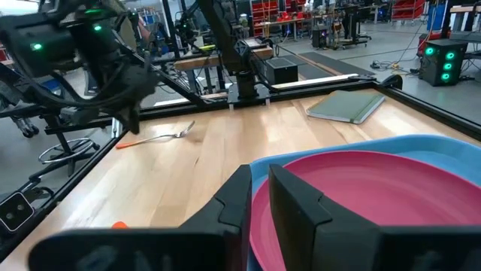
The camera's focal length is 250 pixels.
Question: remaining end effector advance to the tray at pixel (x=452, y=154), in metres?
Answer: 0.243

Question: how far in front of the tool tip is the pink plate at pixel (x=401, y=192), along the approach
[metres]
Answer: 0.171

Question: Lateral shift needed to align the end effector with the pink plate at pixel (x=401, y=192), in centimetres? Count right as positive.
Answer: +19.7

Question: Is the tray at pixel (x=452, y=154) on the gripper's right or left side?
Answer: right

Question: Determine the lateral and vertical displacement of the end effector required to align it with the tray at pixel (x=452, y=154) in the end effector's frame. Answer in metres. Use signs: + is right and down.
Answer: +0.314, +0.102

